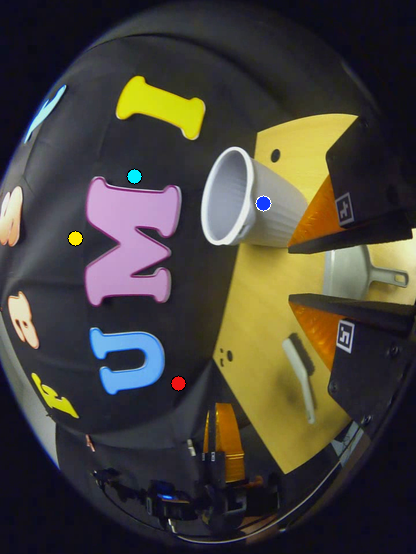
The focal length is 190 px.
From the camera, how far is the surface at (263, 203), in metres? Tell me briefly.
Somewhere near 0.30 m.
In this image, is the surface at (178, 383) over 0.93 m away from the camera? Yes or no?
No.
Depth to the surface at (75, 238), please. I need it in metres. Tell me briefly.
I'd say 0.34 m.
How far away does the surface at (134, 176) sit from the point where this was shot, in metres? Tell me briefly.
It's 0.38 m away.
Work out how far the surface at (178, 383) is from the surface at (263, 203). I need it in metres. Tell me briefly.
About 0.79 m, straight-line.
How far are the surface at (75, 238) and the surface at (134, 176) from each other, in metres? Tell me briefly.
Somewhere around 0.23 m.
